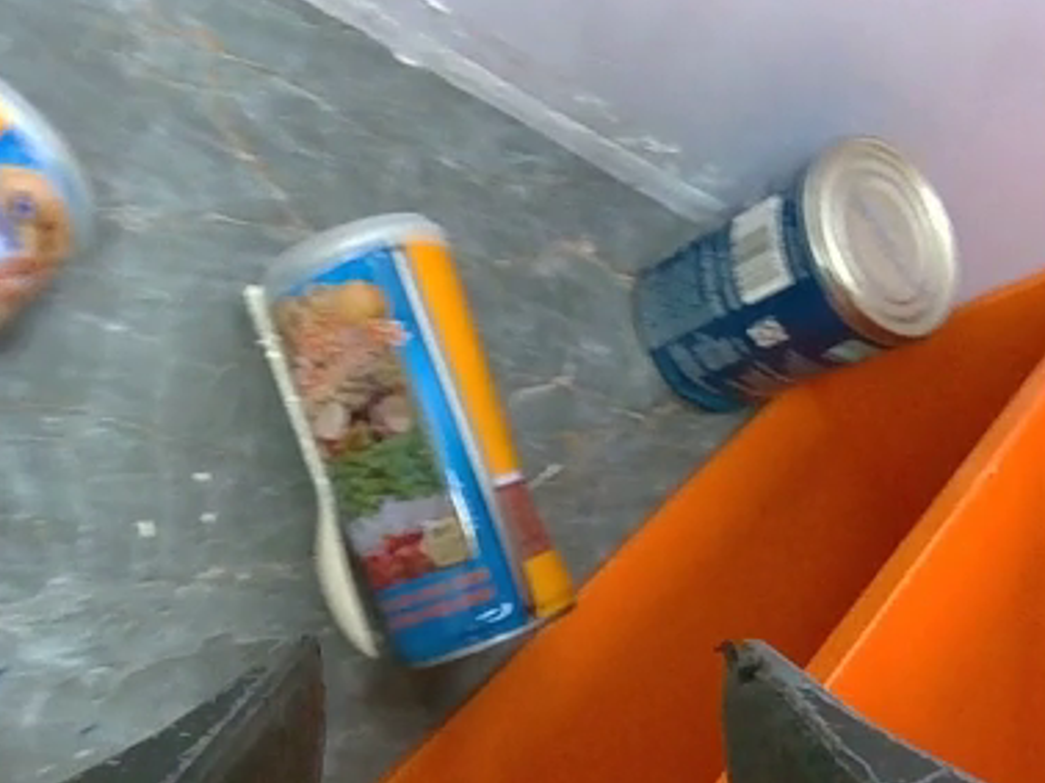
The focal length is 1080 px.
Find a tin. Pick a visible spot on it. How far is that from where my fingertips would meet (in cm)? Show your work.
Where the fingertips would meet: pixel (520, 676), depth: about 14.9 cm
Tin: pixel (830, 272), depth: about 40.5 cm
Forward = object depth - fingertip depth = 40.5 - 14.9 = 25.6 cm
Right of the fingertips: about 11.4 cm
Down from the fingertips: about -12.2 cm
Distance = sqrt(forward^2 + right^2 + down^2) = sqrt(25.6^2 + 11.4^2 + (-12.2)^2) = 30.6 cm
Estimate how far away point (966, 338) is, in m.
0.454
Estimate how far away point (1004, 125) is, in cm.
44.2
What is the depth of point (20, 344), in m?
0.345
